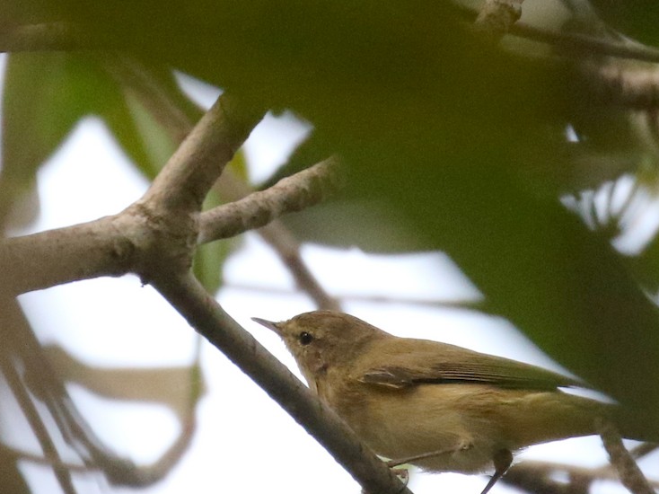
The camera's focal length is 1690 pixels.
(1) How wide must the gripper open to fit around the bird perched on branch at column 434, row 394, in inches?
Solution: 1.3 in
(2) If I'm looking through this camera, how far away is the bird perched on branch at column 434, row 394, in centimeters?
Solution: 47.4 cm
